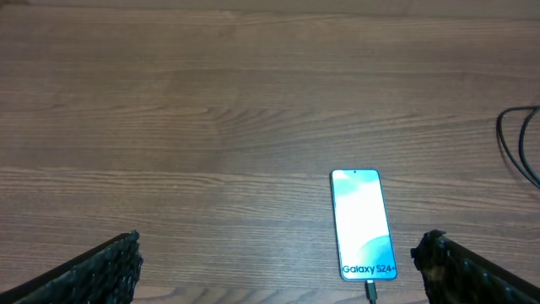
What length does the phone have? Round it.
About 6in.
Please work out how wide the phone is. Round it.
About 3in.
